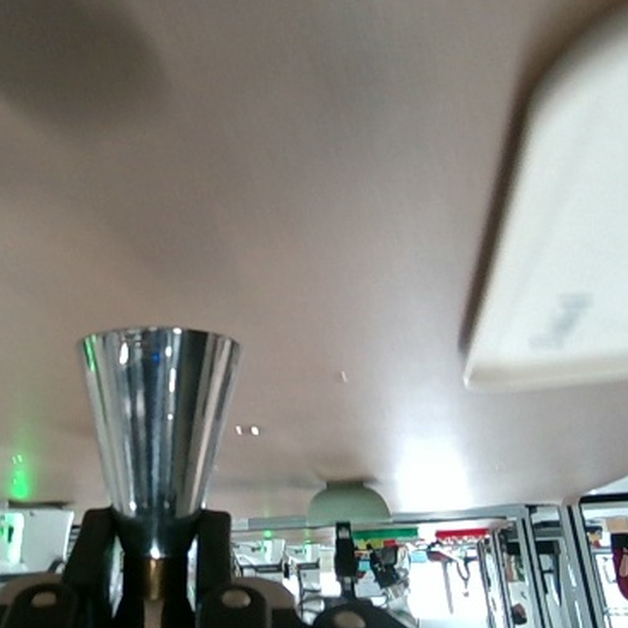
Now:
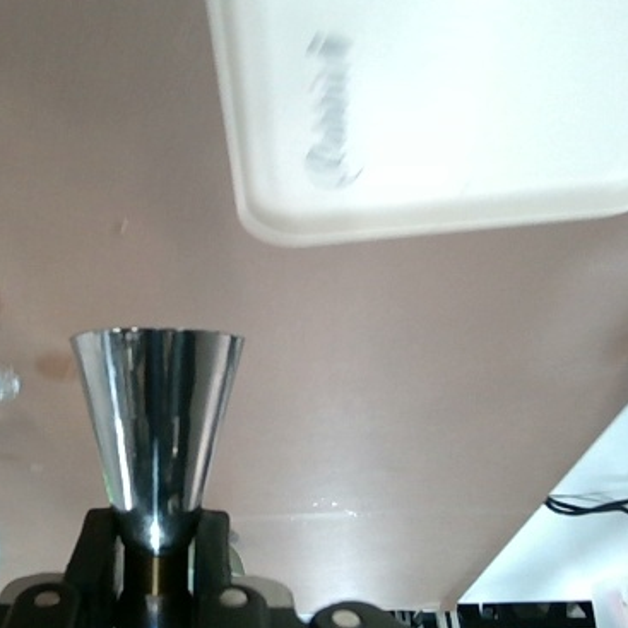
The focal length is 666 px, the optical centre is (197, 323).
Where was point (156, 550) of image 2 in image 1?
moved
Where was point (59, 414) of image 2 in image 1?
[242, 448]
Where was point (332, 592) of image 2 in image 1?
[458, 499]
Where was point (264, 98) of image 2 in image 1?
[493, 322]
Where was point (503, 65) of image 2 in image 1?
out of view
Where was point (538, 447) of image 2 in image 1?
out of view
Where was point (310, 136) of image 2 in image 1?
[529, 332]
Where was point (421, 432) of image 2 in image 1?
[576, 433]
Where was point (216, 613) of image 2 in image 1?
on the gripper
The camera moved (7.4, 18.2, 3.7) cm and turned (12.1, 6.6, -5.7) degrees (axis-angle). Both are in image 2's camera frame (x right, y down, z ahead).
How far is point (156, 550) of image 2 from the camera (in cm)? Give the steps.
Match in image 1: it moved, so can't triangulate
Depth by eye ≈ 14.0 cm
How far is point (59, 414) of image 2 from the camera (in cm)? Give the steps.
Match in image 1: (242, 448)
Lens distortion: small
With the camera's turn undone = (242, 448) rotated by (-12.1, -6.6, 5.7) degrees = (145, 602)
Disparity in y = 602 − 414 = 188 px
Pixels from centre = 602 − 323 = 279 px
Depth = (focal length × move down − pixels from centre × move ahead) ÷ disparity = (666 × 18.2 − 279 × 3.7) ÷ 188 = (12121.2 − 1032.3) ÷ 188 = 11088.9 ÷ 188 = 59.0 cm
